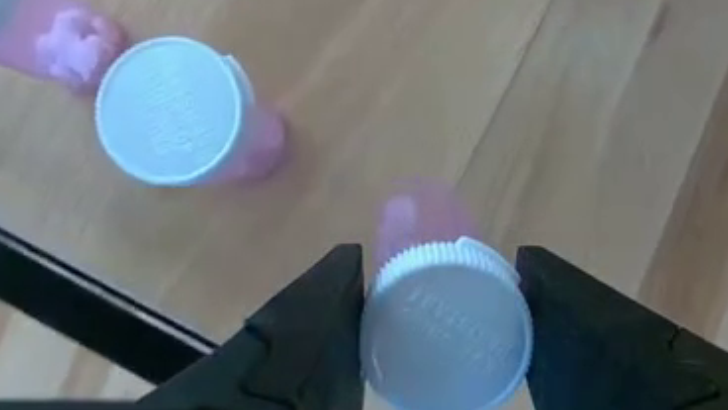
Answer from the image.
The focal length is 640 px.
Give me the depth of pixel (663, 48). Maybe 314 mm.
Is pixel (556, 294) more than 66 mm from where the picture was taken? True or false? true
Say the depth of pixel (327, 333). Roughly 74 mm.
